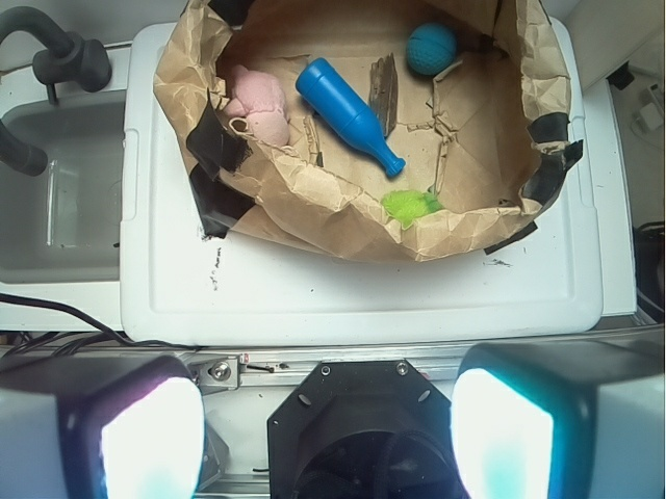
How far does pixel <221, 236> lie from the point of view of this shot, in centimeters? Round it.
approximately 29 centimeters
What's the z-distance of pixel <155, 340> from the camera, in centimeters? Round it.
approximately 28 centimeters
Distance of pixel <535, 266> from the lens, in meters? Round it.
approximately 0.28 meters
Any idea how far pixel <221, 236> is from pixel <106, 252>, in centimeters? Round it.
approximately 11 centimeters
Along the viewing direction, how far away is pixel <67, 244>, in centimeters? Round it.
approximately 31 centimeters
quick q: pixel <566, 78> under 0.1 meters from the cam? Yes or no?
no
